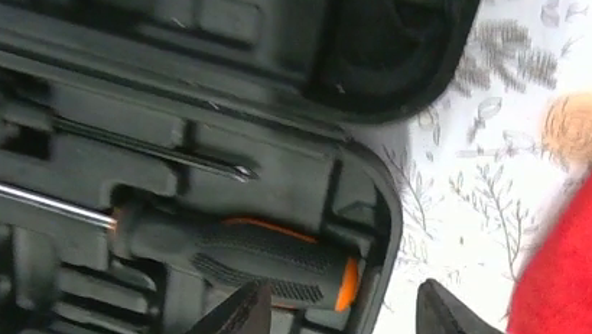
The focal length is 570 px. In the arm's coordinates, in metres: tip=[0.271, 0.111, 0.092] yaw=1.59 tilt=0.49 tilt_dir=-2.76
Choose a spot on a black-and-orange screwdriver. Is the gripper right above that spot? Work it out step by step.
Black-and-orange screwdriver: pixel (234, 252)
Spot straight below the gripper: (378, 194)
Error right in the picture ≈ -0.053 m
Error up in the picture ≈ -0.021 m
Picture right, in the arm's axes = (cos(yaw), sin(yaw)) = (cos(1.59), sin(1.59)) = (-0.019, 1.000)
Picture up, in the arm's axes = (-sin(yaw), cos(yaw)) = (-1.000, -0.019)
Move = error right * picture right + error up * picture up = -0.053 * (-0.019, 1.000) + (-0.021) * (-1.000, -0.019) = (0.022, -0.053) m
Goal = tip + move = (0.271, 0.111) + (0.022, -0.053) = (0.293, 0.058) m
Distance to move = sqrt(0.022^2 + (-0.053)^2) = 0.057 m
Lined up (within 0.02 m)? 0.057 >= 0.02, so no
